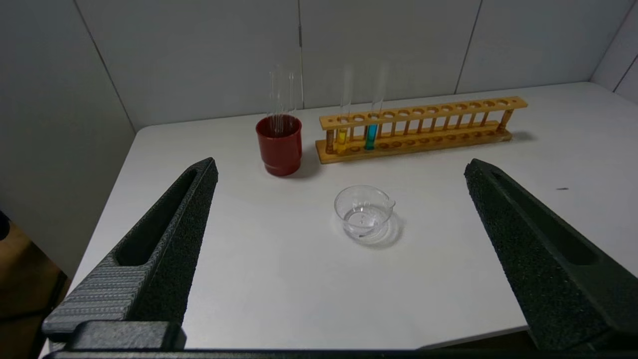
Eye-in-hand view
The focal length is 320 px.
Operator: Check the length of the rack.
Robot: 391 mm.
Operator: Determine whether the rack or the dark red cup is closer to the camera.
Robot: The dark red cup.
